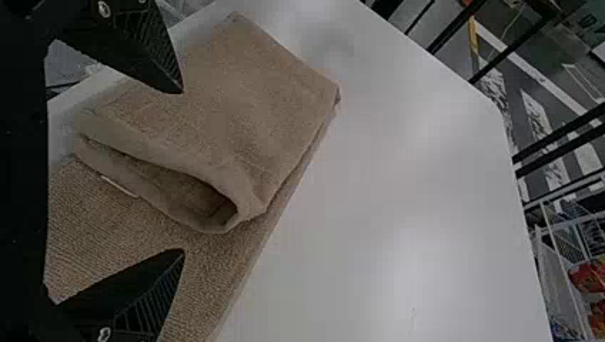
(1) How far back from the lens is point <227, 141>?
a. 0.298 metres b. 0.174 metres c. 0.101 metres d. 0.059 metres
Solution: a
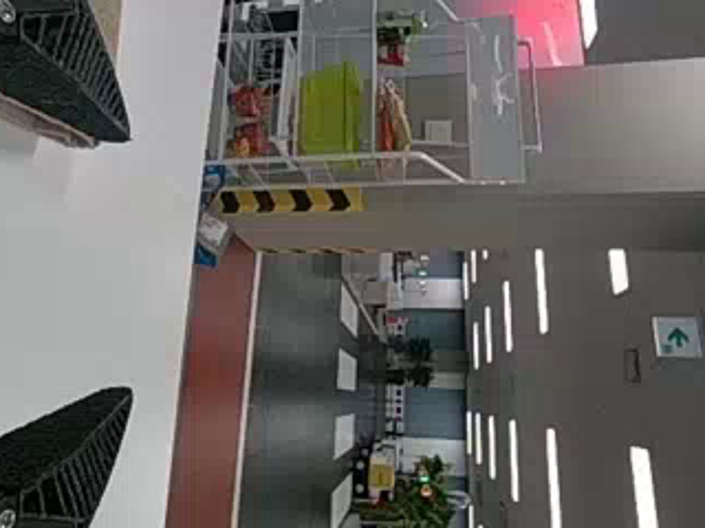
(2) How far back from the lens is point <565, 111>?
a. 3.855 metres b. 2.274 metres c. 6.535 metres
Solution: b
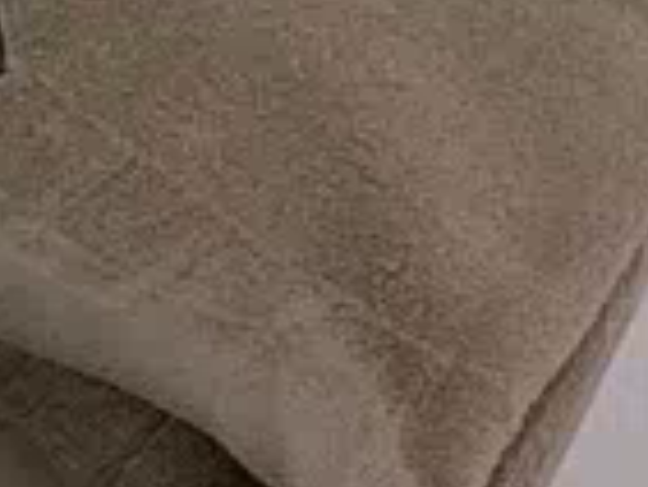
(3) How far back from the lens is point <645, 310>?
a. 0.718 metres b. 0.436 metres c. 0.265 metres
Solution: c
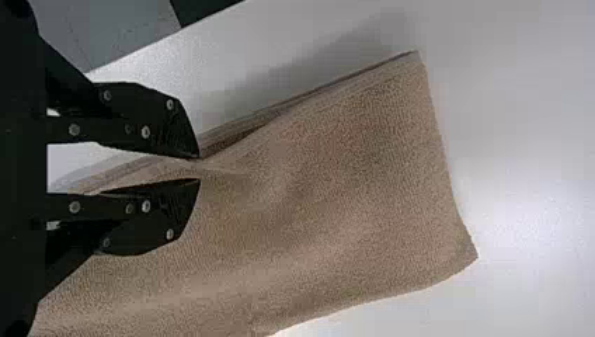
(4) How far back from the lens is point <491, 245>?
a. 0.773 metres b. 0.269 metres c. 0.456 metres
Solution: b
